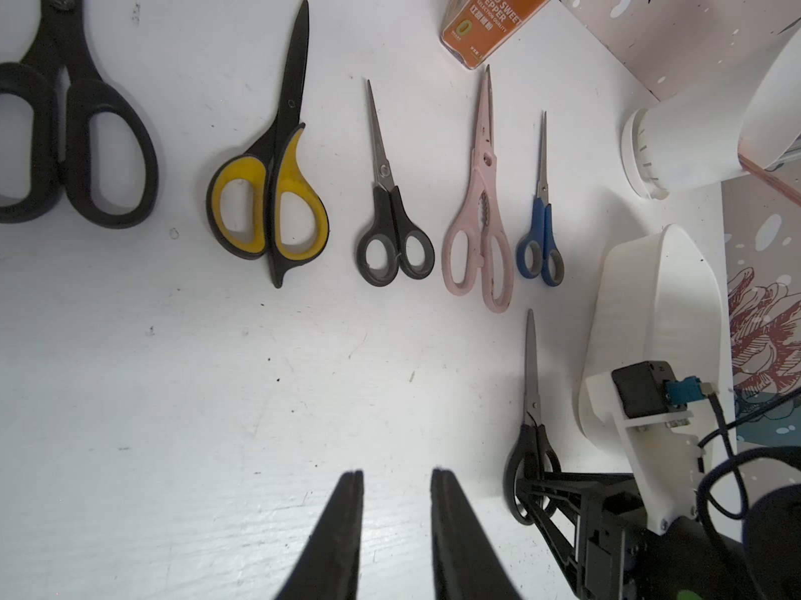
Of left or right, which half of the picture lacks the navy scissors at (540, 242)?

Left.

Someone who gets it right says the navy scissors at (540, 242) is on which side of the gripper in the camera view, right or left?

Right.

